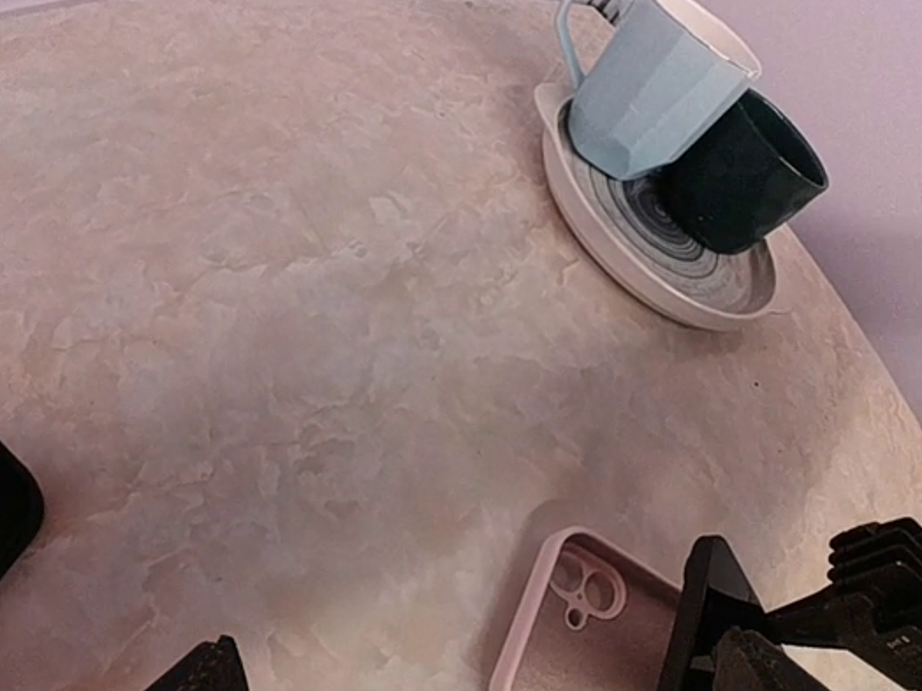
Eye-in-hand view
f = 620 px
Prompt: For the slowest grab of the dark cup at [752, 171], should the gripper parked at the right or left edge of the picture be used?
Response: left

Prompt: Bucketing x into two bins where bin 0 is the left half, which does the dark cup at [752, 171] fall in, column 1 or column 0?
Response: column 1

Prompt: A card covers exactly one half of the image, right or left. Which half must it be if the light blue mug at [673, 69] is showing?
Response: left

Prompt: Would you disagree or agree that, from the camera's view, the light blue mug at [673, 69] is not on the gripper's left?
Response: agree

